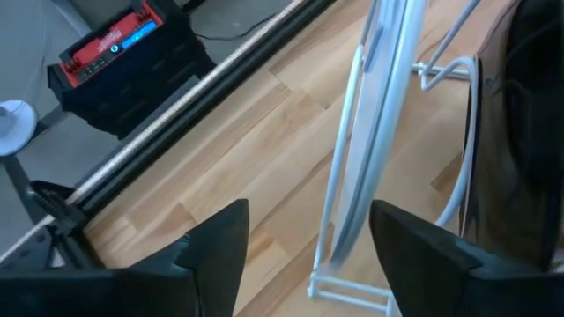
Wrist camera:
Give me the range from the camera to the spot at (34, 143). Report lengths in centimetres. approximately 140.0 cm
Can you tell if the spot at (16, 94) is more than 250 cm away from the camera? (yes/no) no
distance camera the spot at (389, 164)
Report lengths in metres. approximately 0.292 m
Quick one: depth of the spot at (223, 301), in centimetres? approximately 7.6 cm
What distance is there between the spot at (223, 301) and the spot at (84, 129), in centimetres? approximately 163.1 cm
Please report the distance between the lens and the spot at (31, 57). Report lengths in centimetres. approximately 156.1 cm
